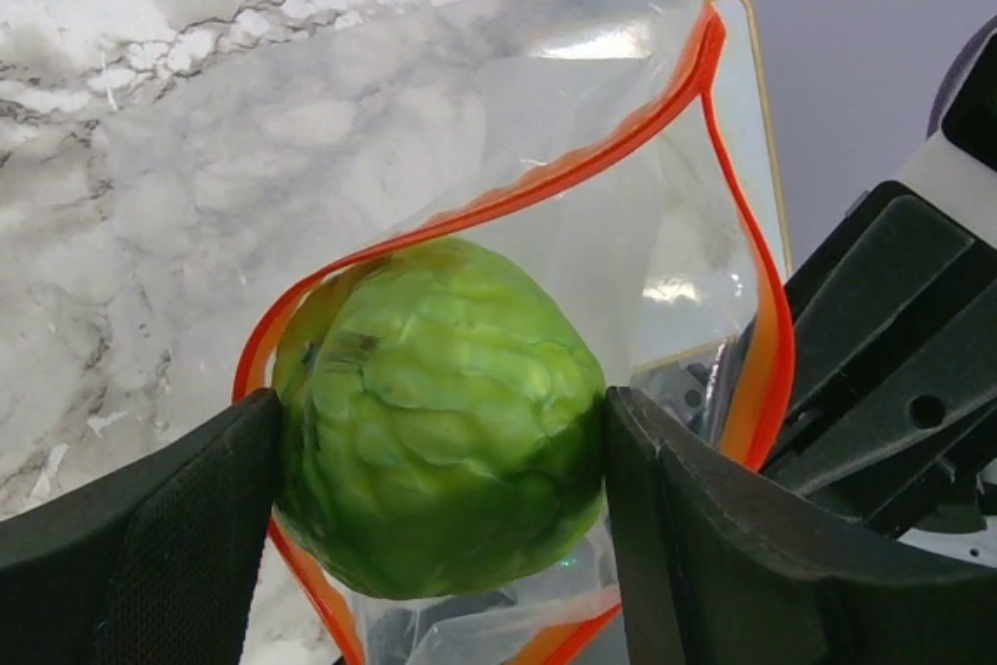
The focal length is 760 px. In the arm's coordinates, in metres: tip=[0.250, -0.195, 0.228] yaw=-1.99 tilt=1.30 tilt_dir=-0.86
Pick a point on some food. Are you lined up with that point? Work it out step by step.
Food: pixel (437, 382)
Going straight down, the gripper lands at: (441, 402)
Gap right in the image ≈ -0.024 m
Gap up in the image ≈ 0.002 m
Image right, in the arm's axes = (cos(yaw), sin(yaw)) = (cos(-1.99), sin(-1.99)) = (-0.407, -0.913)
Image up, in the arm's axes = (-sin(yaw), cos(yaw)) = (0.913, -0.407)
Move = gap right × image right + gap up × image up = -0.024 × (-0.407, -0.913) + 0.002 × (0.913, -0.407) = (0.012, 0.021) m
New position = tip + move = (0.250, -0.195) + (0.012, 0.021) = (0.262, -0.174) m
Length of the move = √(0.012² + 0.021²) = 0.024 m
Lined up (within 0.02 m)? 0.024 ≥ 0.02, so no
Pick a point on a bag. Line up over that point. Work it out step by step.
Bag: pixel (274, 178)
Going straight down, the gripper lands at: (441, 402)
Gap right in the image ≈ 0.140 m, ignoring height (the point only appears left of the landing spot because of the viewpoint)
Gap up in the image ≈ 0.133 m
Image right, in the arm's axes = (cos(yaw), sin(yaw)) = (cos(-1.99), sin(-1.99)) = (-0.407, -0.913)
Image up, in the arm's axes = (-sin(yaw), cos(yaw)) = (0.913, -0.407)
Move = gap right × image right + gap up × image up = 0.140 × (-0.407, -0.913) + 0.133 × (0.913, -0.407) = (0.064, -0.182) m
New position = tip + move = (0.250, -0.195) + (0.064, -0.182) = (0.314, -0.377) m
Length of the move = √(0.064² + (-0.182)²) = 0.193 m
Lined up already (within 0.02 m)? 0.193 ≥ 0.02, so no
